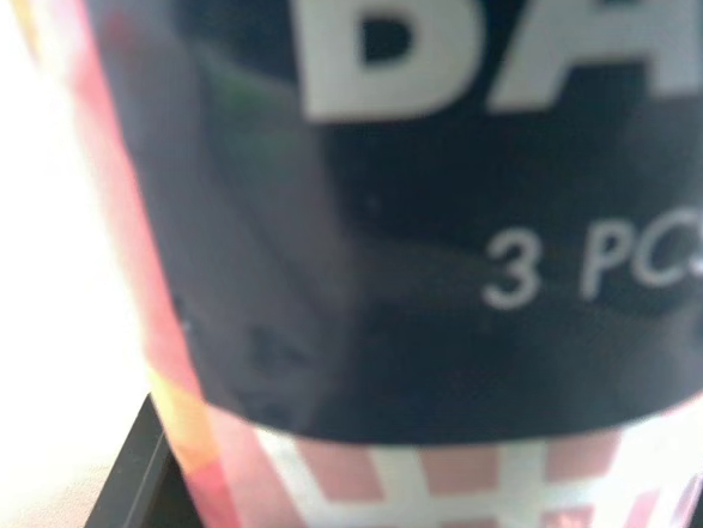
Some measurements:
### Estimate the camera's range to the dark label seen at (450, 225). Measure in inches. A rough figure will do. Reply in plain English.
About 2 inches from the camera.

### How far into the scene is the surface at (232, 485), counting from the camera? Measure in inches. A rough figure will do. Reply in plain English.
Somewhere near 3 inches.

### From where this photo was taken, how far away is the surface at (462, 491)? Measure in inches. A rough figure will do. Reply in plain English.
About 3 inches.

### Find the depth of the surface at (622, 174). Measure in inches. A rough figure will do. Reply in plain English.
That's 2 inches.

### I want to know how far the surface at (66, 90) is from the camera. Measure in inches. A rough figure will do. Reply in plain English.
2 inches, roughly.

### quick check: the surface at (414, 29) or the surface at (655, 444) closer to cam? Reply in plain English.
The surface at (414, 29), I think.

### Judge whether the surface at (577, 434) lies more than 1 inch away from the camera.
Yes

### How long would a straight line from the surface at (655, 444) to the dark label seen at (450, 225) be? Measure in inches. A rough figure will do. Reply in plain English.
Roughly 2 inches in a straight line.

